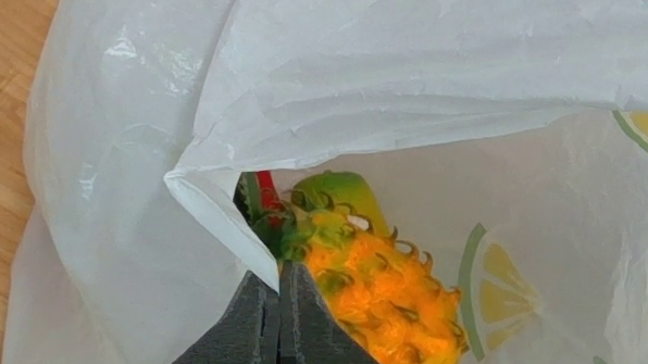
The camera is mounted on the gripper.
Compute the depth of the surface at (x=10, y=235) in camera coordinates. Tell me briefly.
The surface at (x=10, y=235) lies at roughly 34.8 cm from the camera.
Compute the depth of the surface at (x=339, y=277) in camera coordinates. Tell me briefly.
The surface at (x=339, y=277) lies at roughly 28.3 cm from the camera.
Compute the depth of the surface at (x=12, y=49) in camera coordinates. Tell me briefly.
The surface at (x=12, y=49) lies at roughly 37.9 cm from the camera.
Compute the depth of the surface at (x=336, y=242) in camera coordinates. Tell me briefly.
The surface at (x=336, y=242) lies at roughly 29.1 cm from the camera.
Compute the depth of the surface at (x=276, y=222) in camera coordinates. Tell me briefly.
The surface at (x=276, y=222) lies at roughly 29.7 cm from the camera.
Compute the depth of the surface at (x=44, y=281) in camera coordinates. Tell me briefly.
The surface at (x=44, y=281) lies at roughly 32.7 cm from the camera.
